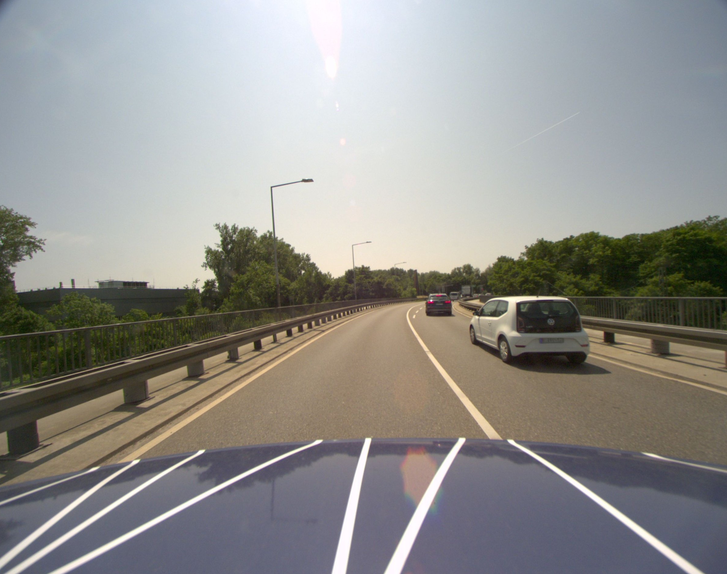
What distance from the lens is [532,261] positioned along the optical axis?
69412mm

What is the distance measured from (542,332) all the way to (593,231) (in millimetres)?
92278

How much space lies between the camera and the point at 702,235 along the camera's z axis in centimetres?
6017

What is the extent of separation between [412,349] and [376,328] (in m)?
5.73

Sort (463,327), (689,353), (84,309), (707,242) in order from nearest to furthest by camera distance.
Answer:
1. (689,353)
2. (463,327)
3. (84,309)
4. (707,242)

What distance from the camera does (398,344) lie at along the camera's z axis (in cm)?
964

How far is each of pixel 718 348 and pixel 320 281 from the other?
225ft

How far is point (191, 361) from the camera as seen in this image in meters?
4.81

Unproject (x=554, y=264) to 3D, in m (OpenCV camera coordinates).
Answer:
(46.73, -5.35, 67.64)

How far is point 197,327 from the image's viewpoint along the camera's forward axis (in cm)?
960

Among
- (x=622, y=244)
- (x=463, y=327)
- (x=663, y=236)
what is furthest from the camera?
(x=622, y=244)

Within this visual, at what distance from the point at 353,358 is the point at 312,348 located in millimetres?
2144

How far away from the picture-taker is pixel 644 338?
5.81m

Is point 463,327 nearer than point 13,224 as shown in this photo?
Yes

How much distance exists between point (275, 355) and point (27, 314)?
70549mm

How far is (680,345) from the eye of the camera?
5.10 m

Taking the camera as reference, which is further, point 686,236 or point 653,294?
point 686,236

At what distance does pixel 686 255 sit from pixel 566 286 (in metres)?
24.2

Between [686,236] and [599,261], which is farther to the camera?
[599,261]

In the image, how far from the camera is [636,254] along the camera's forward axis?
70350mm

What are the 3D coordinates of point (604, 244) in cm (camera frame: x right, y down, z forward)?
(6015, -1053, 6890)

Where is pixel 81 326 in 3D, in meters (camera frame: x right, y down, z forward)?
(-49.58, 6.93, 49.37)

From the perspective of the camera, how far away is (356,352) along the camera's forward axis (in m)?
8.29
